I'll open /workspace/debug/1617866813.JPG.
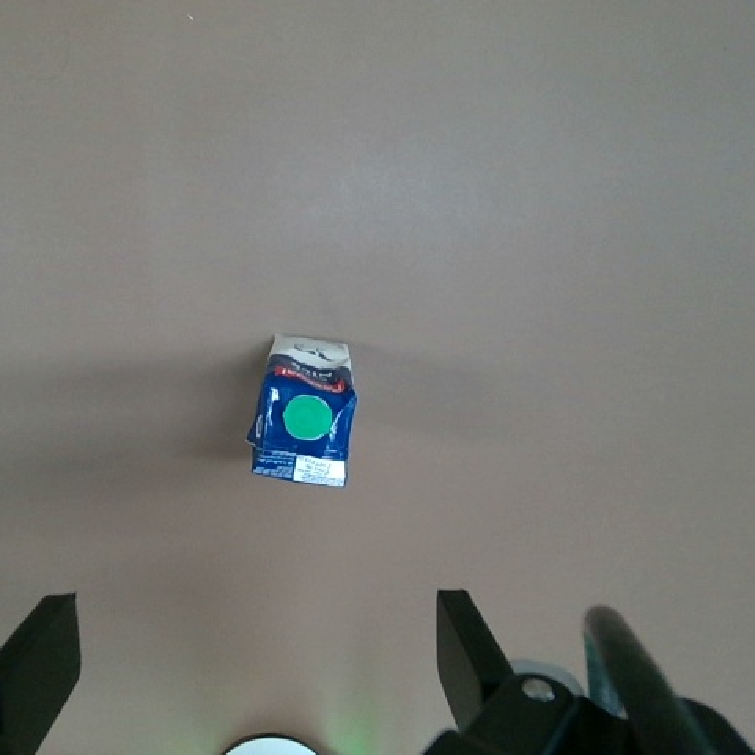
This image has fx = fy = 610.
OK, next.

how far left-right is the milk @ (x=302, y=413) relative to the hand Right by 0.7 in
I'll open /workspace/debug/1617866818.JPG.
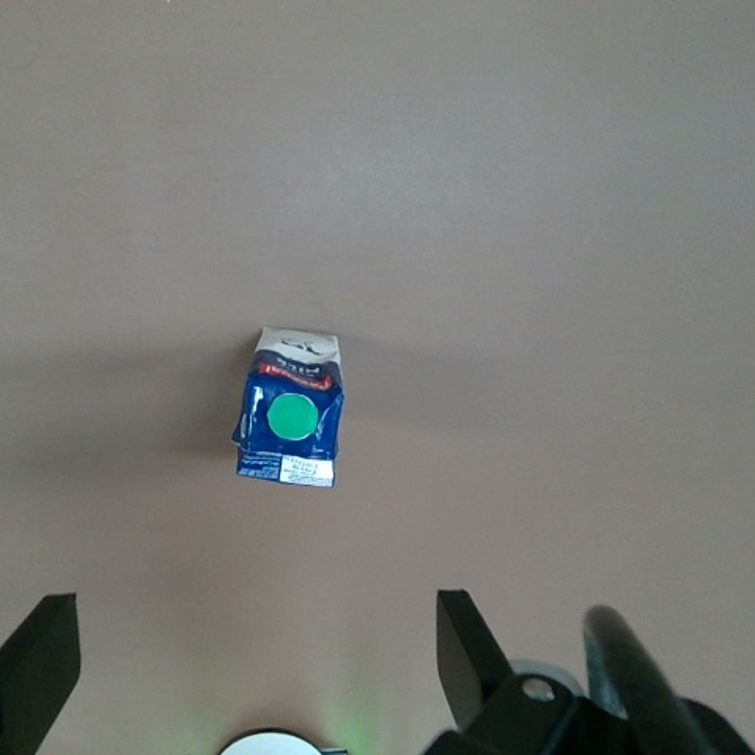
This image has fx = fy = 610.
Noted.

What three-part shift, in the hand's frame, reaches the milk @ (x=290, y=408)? Right by 0.3 in, up by 0.4 in, forward by 10.1 in
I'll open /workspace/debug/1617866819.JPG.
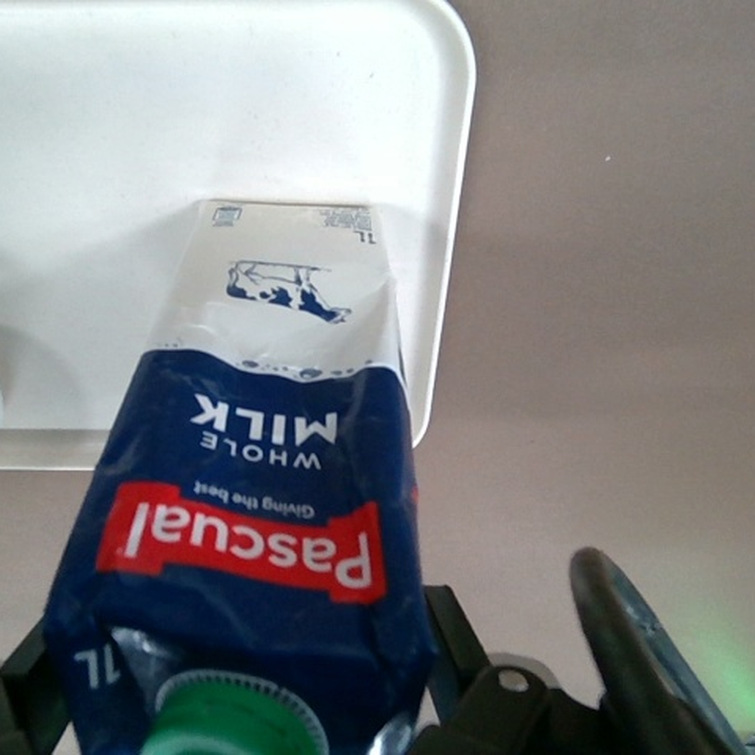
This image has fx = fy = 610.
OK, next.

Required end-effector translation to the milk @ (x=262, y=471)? Right by 0.1 in, up by 1.7 in, back by 0.8 in
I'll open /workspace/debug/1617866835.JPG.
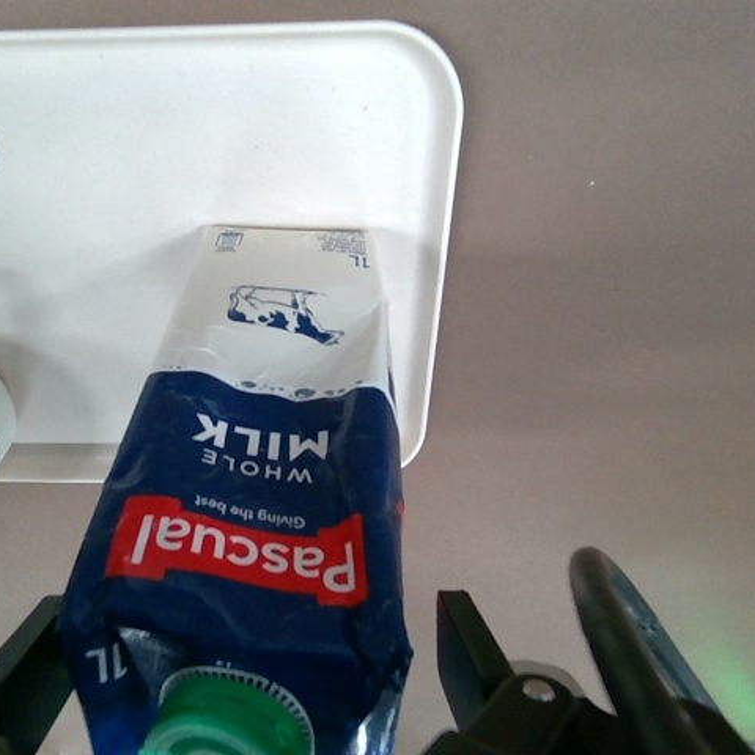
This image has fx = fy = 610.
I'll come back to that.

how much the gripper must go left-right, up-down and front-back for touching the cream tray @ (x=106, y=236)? Left by 2.9 in, up by 4.4 in, forward by 4.9 in
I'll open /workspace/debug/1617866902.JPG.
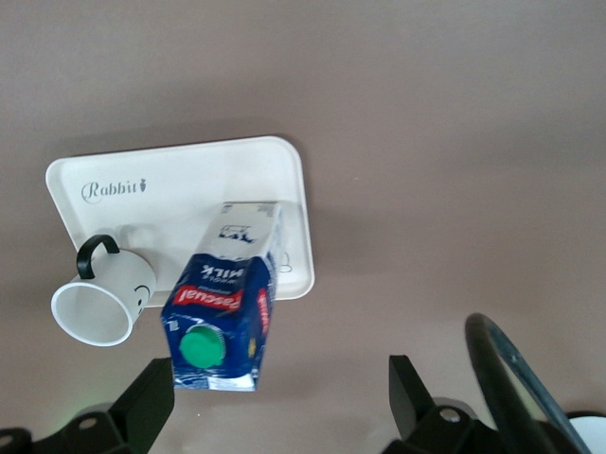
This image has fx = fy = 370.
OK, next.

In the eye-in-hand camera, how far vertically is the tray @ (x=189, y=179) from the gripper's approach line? Up by 3.4 in
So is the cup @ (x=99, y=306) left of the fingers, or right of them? Left
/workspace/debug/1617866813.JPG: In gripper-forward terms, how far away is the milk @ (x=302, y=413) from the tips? 10.7 in
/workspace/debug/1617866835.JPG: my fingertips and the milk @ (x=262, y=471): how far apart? 1.5 in
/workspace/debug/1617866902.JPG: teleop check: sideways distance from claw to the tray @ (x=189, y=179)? Left by 4.9 in
